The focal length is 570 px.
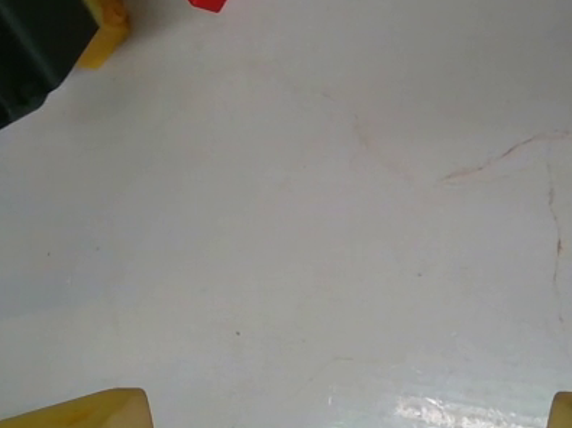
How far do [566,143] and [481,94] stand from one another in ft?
0.11

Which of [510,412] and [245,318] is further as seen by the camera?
[245,318]

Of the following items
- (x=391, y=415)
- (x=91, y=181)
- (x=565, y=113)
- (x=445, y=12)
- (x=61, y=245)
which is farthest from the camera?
(x=61, y=245)

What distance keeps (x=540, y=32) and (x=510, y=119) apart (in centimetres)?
2.8

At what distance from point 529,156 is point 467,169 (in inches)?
0.86

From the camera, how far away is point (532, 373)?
179 millimetres

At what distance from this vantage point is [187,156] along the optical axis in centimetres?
28.8

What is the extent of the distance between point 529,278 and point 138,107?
221mm

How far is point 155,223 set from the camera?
308 millimetres

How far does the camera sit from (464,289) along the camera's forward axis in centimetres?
19.4

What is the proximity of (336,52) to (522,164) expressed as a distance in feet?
0.28

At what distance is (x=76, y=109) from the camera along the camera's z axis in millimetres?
354

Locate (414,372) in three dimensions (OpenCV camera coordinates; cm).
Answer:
(4.8, 5.9, 20.9)

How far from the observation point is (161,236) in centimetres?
30.6

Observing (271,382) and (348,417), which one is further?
(271,382)

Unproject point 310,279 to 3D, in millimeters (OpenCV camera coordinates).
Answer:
(11, 28, 240)

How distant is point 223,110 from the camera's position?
0.881 feet

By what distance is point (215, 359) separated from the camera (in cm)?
28.4

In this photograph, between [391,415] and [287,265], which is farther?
[287,265]

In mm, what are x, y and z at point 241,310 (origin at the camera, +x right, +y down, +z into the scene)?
(-20, 45, 269)

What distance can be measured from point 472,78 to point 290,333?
0.13 meters

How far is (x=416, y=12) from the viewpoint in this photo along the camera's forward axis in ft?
0.65

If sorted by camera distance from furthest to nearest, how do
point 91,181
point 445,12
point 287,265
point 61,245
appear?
1. point 61,245
2. point 91,181
3. point 287,265
4. point 445,12
